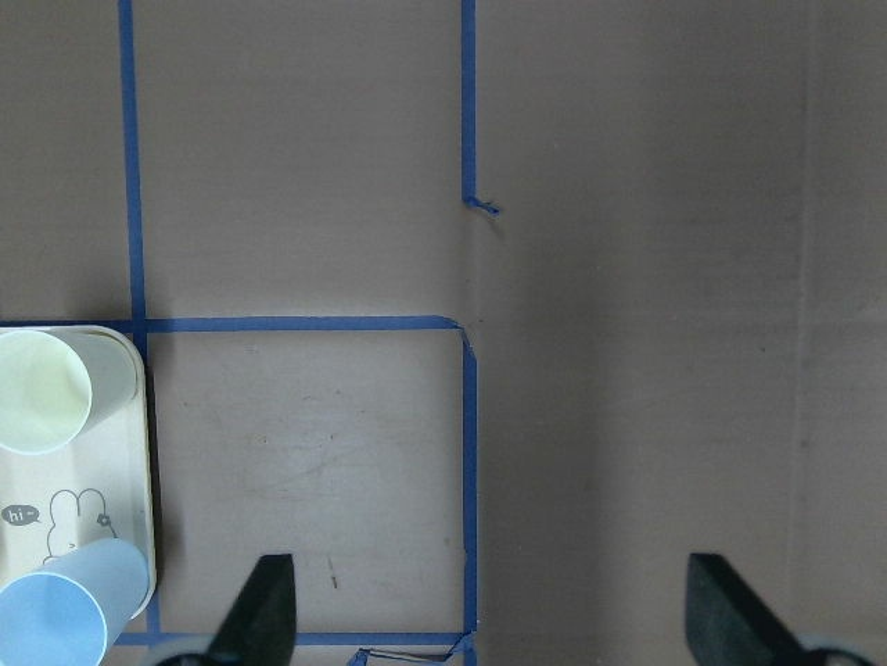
Estimate the gripper-frame move that brings the fingertips to the light blue IKEA cup @ [65, 611].
Answer: Left 28.2 cm, down 16.7 cm and forward 27.5 cm.
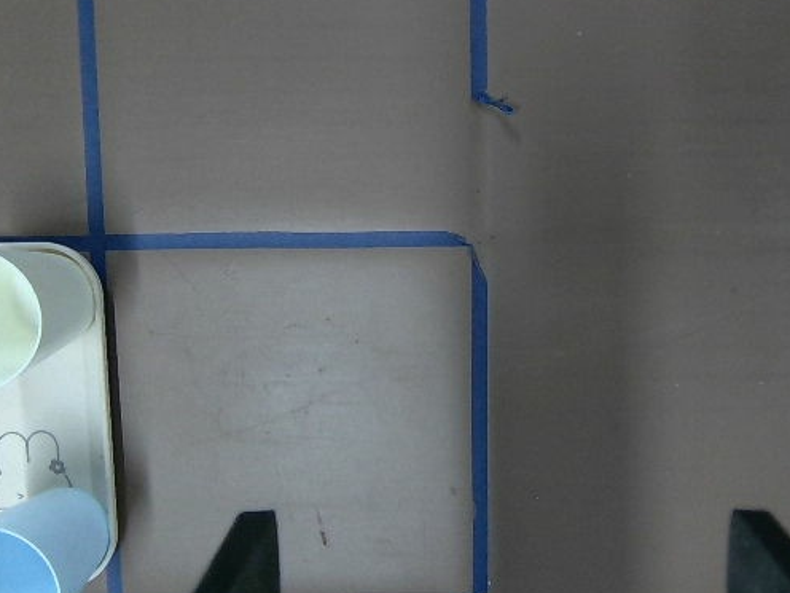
Estimate the gripper-frame move that brings the fingertips to the light blue IKEA cup @ [15, 571].
Answer: Left 25.7 cm, down 14.2 cm and forward 23.5 cm.
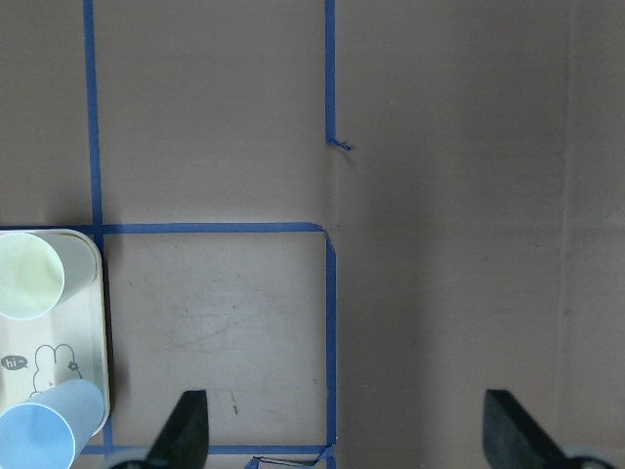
Estimate the gripper-frame move that brings the fingertips to the light blue IKEA cup @ [46, 430].
Answer: Left 28.2 cm, down 16.7 cm and forward 27.5 cm.
